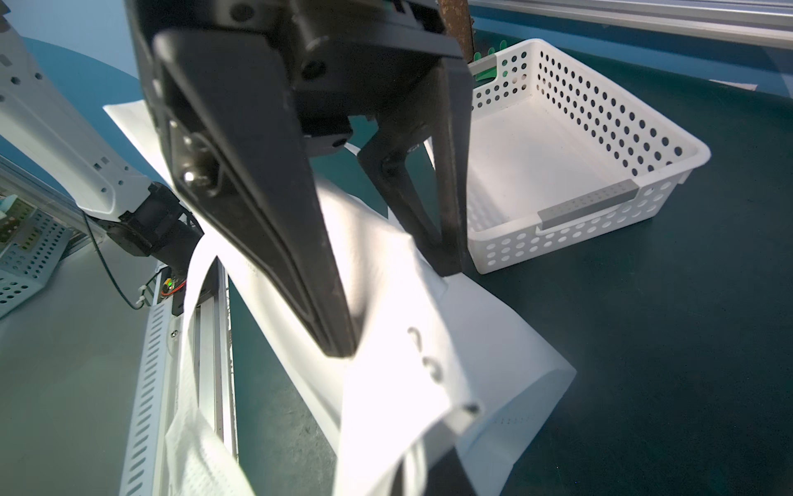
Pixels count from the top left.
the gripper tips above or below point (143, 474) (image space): above
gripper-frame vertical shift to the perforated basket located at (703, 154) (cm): up: 4.1
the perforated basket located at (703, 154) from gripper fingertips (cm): 31.3
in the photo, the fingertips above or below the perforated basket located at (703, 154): below
